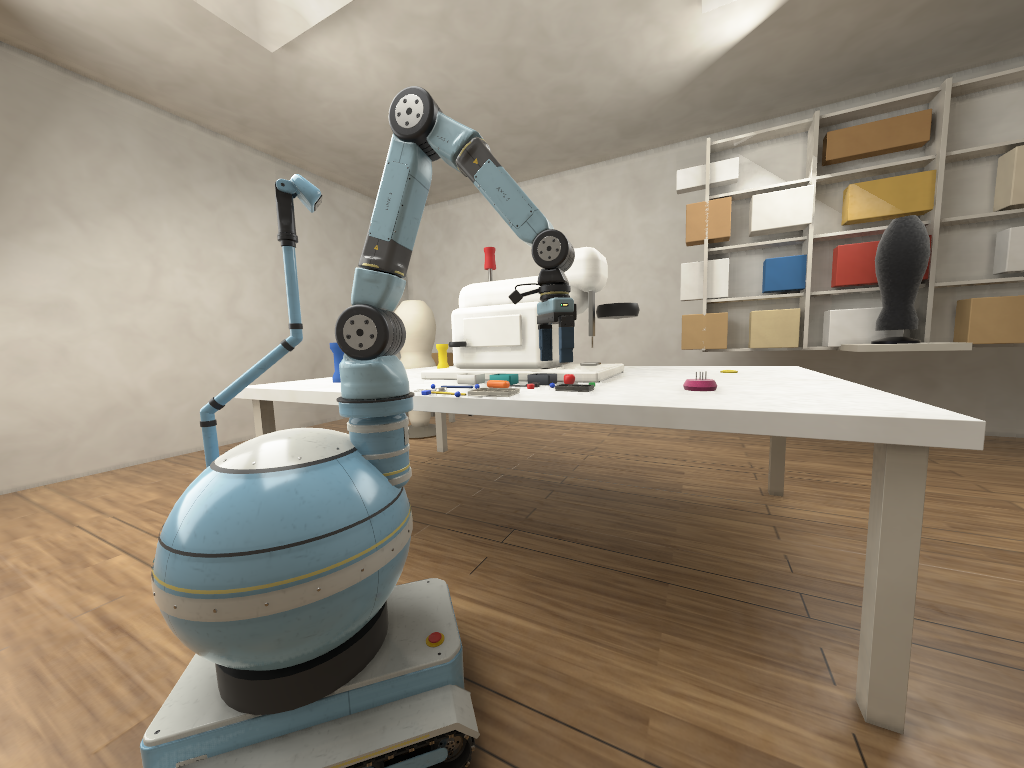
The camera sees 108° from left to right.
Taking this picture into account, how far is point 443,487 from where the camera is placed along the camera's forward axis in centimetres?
254.9

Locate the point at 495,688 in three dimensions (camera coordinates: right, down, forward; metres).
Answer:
(-0.046, 0.856, 1.045)

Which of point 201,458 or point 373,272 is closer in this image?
point 373,272

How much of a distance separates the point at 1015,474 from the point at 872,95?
3.47m

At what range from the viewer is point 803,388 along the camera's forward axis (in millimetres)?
1269

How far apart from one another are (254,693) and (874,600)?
1410 mm

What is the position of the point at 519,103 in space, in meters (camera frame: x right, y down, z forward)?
(0.070, -2.625, 3.478)

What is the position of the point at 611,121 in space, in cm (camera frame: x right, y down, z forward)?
(101.9, -268.9, 380.7)

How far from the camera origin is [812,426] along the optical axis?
33.96 inches

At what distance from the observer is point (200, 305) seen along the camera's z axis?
12.126 ft

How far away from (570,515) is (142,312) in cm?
406.7

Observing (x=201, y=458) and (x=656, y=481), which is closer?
(x=656, y=481)

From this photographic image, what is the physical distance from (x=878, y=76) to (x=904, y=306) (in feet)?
7.40

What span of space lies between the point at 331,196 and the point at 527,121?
111.65 inches

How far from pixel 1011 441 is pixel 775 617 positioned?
3.91 m

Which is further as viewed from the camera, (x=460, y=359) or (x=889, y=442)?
(x=460, y=359)

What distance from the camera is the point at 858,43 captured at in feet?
9.46

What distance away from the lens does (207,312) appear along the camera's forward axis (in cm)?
374.9

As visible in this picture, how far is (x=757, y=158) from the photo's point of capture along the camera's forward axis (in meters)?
3.31

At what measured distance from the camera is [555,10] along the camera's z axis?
2518 millimetres

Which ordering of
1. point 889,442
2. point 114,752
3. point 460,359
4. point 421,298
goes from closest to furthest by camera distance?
1. point 889,442
2. point 114,752
3. point 460,359
4. point 421,298

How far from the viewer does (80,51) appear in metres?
2.73

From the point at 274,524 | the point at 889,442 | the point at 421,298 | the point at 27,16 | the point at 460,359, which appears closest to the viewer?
the point at 274,524
